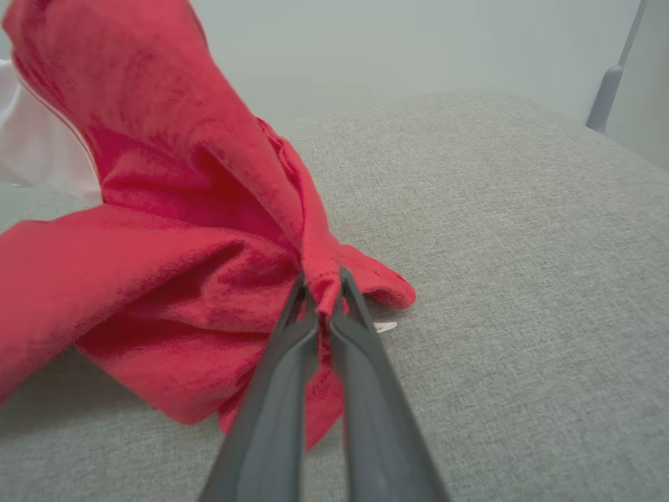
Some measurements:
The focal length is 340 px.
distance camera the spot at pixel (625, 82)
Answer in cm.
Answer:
76.6 cm, roughly.
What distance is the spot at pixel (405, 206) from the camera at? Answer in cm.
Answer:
Maybe 23.5 cm.
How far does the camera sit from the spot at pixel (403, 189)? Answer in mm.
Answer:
Somewhere near 250 mm.
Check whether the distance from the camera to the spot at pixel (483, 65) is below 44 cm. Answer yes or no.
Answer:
No
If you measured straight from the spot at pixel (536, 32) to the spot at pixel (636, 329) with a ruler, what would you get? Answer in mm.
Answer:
Just about 714 mm.
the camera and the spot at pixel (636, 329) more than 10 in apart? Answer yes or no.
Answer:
No
